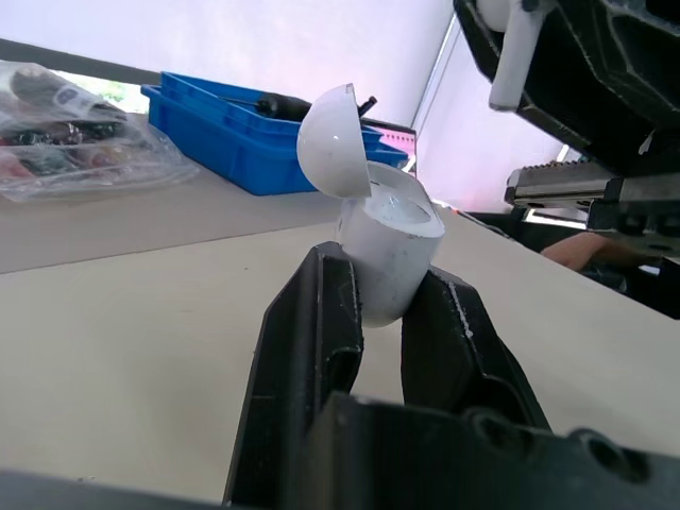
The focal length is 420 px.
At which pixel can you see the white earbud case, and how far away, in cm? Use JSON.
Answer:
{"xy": [388, 250], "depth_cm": 7.7}

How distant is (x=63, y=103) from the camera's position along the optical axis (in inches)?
14.54

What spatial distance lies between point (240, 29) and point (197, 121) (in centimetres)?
41.7

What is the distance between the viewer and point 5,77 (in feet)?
1.24

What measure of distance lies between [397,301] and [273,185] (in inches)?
16.20

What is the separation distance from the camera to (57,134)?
0.34m

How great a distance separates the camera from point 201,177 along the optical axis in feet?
1.53

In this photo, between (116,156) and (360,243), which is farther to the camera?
(116,156)

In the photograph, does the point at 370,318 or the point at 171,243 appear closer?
the point at 370,318

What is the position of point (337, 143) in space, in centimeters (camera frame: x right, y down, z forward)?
(-0.1, -2.1, 7.7)

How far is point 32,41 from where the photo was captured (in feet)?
1.87

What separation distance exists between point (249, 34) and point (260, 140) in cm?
49.1

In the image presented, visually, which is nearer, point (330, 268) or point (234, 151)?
point (330, 268)

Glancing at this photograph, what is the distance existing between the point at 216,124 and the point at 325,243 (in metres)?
0.41

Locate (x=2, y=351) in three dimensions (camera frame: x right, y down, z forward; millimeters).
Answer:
(-152, 43, 185)

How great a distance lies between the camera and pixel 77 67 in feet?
2.01

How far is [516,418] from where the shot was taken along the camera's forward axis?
60 mm

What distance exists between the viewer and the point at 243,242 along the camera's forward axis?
35.9 centimetres
